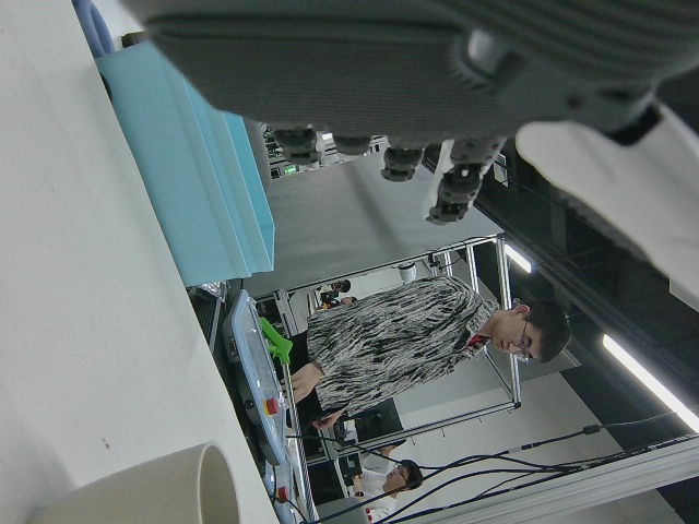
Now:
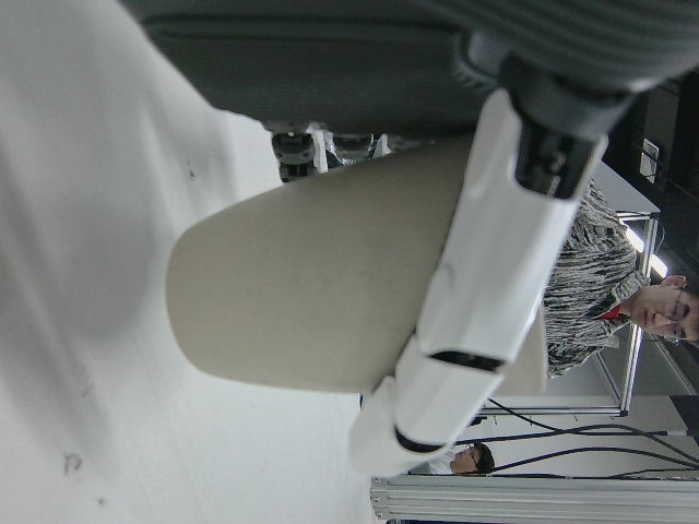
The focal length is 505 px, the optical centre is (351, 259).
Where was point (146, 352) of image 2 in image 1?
out of view
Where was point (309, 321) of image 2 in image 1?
out of view
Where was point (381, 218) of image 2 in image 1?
out of view
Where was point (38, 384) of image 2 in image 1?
out of view
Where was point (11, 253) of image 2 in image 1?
out of view
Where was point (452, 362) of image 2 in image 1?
out of view
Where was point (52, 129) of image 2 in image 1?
[38, 490]
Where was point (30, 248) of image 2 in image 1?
out of view
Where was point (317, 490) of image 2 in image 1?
out of view
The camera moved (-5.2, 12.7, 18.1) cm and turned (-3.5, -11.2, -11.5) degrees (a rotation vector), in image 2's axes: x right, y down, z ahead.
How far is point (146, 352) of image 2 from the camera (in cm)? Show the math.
In image 1: out of view, so can't triangulate
Depth by eye ≈ 20.6 cm
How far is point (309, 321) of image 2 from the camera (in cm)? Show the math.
In image 1: out of view, so can't triangulate
Depth by eye ≈ 11.7 cm
